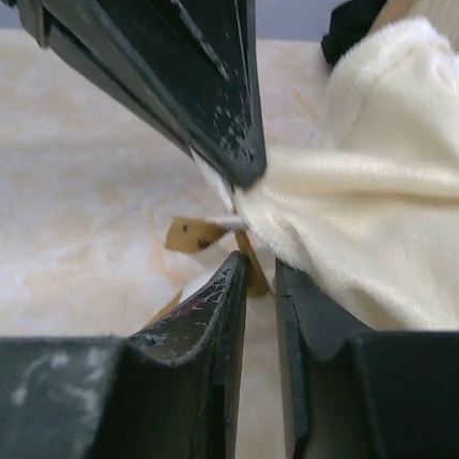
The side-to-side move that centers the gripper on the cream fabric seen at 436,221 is 1.9 inches right.
